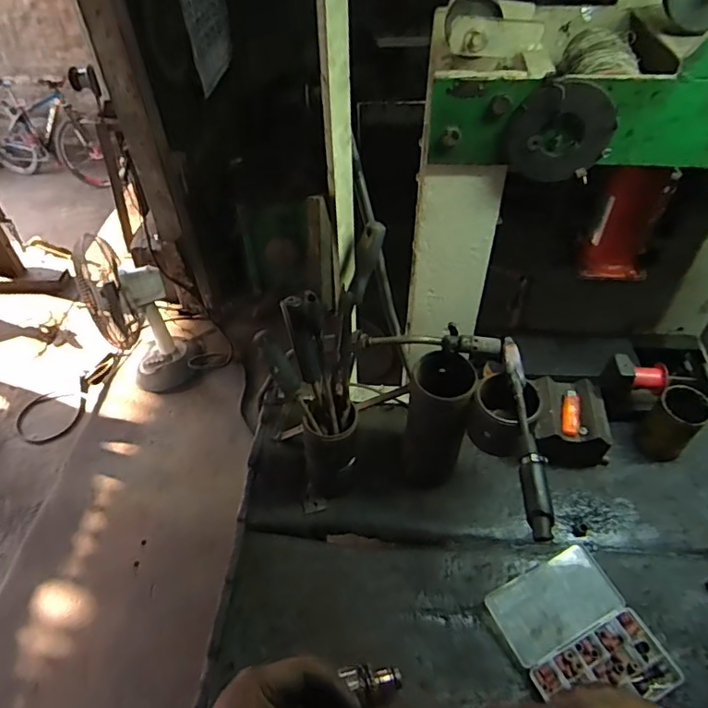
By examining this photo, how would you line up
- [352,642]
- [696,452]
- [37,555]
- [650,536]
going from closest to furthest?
[352,642] < [650,536] < [696,452] < [37,555]

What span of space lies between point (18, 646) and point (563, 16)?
79.02 inches

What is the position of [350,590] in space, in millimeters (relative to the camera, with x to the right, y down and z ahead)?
(-5, 342, 766)

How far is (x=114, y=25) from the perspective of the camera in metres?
1.648

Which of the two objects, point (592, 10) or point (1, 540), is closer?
point (592, 10)

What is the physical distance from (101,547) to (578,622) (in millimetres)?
1520

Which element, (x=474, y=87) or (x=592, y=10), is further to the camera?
(x=592, y=10)

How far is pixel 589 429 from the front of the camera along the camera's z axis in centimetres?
84.2

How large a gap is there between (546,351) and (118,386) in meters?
1.713

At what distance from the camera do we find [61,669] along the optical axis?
4.765ft

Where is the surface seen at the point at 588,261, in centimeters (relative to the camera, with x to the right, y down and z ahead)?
(49.0, -19.3, 110.4)

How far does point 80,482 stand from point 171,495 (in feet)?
1.111

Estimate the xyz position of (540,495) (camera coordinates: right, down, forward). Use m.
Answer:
(0.210, 0.159, 0.595)

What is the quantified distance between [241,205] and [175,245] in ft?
1.092

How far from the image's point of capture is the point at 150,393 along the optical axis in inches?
85.42

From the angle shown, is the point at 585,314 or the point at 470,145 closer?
the point at 470,145

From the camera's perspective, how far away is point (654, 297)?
1469 mm

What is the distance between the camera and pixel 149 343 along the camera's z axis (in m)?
2.333

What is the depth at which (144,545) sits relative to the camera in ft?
5.644

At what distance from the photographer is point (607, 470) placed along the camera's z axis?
34.75 inches

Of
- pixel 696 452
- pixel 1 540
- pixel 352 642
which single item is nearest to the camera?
pixel 352 642

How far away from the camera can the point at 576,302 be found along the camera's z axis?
181.0 centimetres

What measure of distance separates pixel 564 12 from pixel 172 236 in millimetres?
1782
